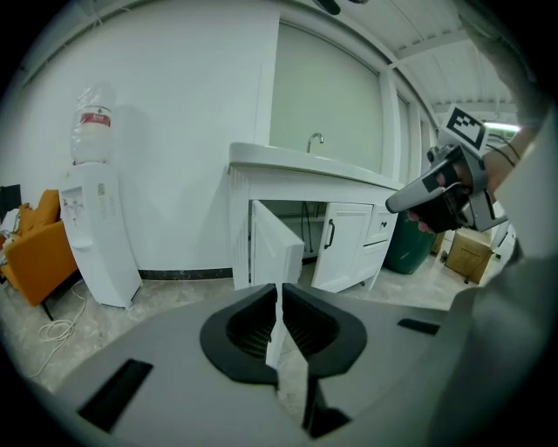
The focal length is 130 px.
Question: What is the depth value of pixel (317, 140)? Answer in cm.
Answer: Seen from the camera, pixel (317, 140) lies at a depth of 101.0 cm.

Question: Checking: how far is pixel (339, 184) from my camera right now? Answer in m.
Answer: The z-distance from the camera to pixel (339, 184) is 0.456 m.

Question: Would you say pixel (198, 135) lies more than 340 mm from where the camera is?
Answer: yes

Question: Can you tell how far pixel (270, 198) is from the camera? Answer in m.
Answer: Pixel (270, 198) lies at roughly 0.382 m from the camera.

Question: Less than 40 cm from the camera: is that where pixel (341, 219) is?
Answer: no

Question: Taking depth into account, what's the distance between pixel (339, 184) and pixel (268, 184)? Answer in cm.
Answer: A string stretched from pixel (339, 184) to pixel (268, 184) would measure 27.2 cm.

